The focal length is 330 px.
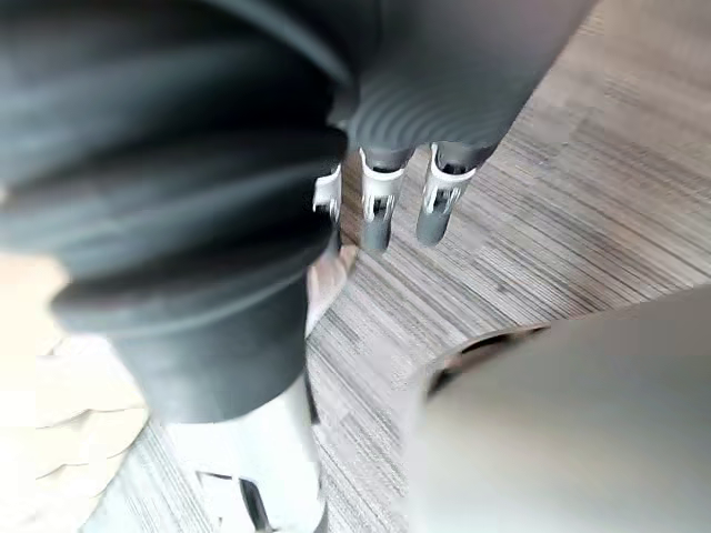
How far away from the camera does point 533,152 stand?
490 mm

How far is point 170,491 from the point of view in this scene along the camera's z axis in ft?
2.791

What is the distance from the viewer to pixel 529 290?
48.9 cm

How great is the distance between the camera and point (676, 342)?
0.242ft

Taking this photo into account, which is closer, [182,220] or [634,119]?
[182,220]

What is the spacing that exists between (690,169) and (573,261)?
0.167 m

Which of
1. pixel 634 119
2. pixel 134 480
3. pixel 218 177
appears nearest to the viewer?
pixel 218 177

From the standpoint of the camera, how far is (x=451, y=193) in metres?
0.153

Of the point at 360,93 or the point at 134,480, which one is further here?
the point at 134,480

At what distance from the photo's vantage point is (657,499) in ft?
0.289

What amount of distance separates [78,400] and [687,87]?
1093 millimetres

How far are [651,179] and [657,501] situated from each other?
0.493m

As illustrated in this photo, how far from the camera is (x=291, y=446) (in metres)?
0.076

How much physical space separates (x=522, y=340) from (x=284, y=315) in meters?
0.072

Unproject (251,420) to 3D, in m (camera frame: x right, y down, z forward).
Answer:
(-0.019, 0.028, 0.068)

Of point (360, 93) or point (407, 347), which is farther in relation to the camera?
point (407, 347)

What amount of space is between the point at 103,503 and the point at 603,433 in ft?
4.573

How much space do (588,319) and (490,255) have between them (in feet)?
1.479

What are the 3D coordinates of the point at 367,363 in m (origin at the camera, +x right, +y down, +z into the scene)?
(0.036, 0.150, 0.605)

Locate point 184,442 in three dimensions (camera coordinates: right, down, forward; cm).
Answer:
(-3.2, 3.2, 6.7)

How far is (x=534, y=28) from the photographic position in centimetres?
6.1

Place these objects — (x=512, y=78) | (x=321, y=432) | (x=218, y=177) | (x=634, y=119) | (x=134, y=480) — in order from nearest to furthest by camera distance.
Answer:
(x=218, y=177)
(x=512, y=78)
(x=634, y=119)
(x=321, y=432)
(x=134, y=480)

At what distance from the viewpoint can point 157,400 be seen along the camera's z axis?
0.210ft
